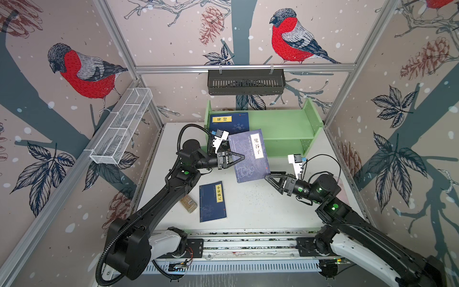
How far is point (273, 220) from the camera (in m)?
0.828
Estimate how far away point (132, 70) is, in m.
0.926
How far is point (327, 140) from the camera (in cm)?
113.8
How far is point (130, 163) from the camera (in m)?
0.937
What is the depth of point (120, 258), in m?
0.406
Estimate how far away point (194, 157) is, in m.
0.582
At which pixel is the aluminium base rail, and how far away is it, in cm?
(226, 251), 73.9 cm
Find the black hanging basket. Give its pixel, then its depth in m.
(271, 81), 0.949 m
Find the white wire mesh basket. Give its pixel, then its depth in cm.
(117, 137), 74.9 cm
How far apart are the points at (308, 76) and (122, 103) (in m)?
0.999
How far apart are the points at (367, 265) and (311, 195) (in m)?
0.249
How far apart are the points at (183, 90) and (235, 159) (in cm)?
64.6
